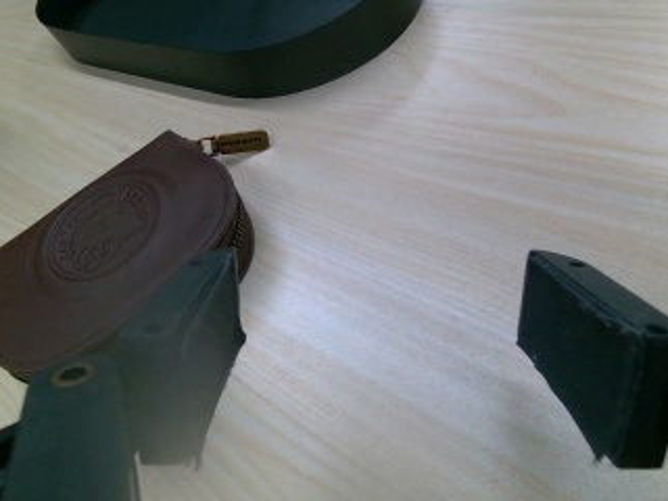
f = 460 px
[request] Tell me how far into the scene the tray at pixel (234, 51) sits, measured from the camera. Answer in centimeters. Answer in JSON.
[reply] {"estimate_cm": 22.0}
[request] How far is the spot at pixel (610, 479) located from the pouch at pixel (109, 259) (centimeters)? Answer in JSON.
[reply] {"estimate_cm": 17.3}
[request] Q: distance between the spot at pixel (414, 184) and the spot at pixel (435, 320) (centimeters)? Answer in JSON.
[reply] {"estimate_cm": 6.0}
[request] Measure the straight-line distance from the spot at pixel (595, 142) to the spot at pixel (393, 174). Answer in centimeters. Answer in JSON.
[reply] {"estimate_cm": 7.8}
